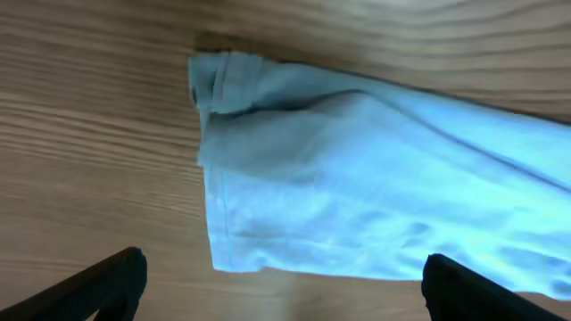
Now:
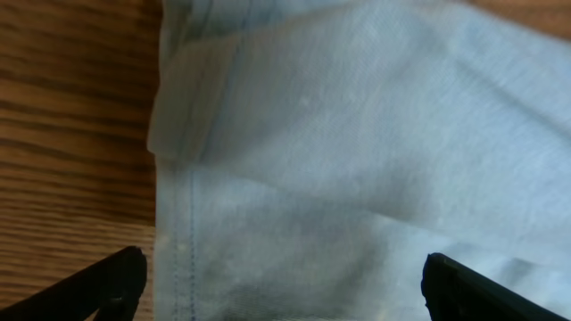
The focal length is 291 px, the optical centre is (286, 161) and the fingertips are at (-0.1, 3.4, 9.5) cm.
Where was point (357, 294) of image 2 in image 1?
[316, 229]
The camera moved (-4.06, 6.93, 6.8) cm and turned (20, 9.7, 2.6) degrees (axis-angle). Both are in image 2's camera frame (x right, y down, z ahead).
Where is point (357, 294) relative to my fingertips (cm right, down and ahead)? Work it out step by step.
Same point in image 1: (316, 229)
Lens distortion: small
Without the rotation = (316, 229) rotated by (-20, -9.7, -2.6) degrees = (273, 350)
Parallax in x = 273 - 357 = -84 px
Pixels from centre = 273 - 286 = -13 px
Depth = (focal length × move right - pixels from centre × move ahead) / parallax = (291 × (-4.06) - (-13) × 6.8) / (-84) = (-1181.46 - (-88.4)) / (-84) = -1093.06 / (-84) = 13.0 cm
Right of the camera = (x - centre x) × depth / focal length = (357 - 286) × 13.0 / 291 = 3.2 cm
Down from the camera = (y - centre y) × depth / focal length = (294 - 161) × 13.0 / 291 = 5.9 cm
From the fingertips = (right, down, depth) - fingertips = (3.2, 5.9, 13.0) - (-0.1, 3.4, 9.5) = (3.3, 2.5, 3.5) cm
If I closed now, would that point be between the fingertips? no
